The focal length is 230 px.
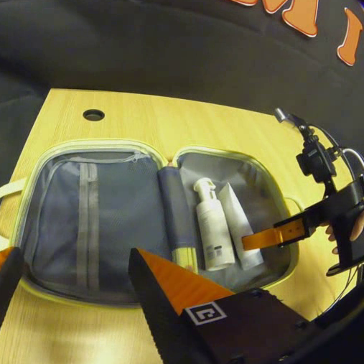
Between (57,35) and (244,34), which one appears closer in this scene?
(57,35)

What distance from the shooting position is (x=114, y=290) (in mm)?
269

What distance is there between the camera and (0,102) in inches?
18.89

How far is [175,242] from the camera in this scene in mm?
320

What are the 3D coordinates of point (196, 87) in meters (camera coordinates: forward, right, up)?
(0.671, 0.070, 0.322)

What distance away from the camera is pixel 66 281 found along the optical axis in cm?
24.9

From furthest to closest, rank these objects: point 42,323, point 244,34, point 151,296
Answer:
point 244,34, point 42,323, point 151,296

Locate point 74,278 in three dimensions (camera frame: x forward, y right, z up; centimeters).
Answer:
(25.7, -12.6, -14.9)

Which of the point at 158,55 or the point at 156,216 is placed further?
the point at 158,55

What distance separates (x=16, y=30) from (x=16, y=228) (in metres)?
0.53

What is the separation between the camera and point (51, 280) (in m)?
0.24

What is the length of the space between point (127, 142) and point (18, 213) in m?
0.25

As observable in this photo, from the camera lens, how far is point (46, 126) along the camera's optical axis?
0.48 meters

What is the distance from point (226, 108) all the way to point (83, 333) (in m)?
0.81

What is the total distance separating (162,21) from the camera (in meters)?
0.44

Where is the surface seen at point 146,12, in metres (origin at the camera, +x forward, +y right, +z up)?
(0.403, -0.026, 0.439)

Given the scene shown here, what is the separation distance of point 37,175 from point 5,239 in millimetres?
130

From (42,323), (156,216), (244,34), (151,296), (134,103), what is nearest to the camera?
(151,296)

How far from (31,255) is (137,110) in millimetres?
526

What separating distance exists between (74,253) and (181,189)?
0.665 feet

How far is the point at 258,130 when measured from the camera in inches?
29.94

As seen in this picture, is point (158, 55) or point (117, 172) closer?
point (117, 172)

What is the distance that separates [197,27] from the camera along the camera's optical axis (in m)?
0.47
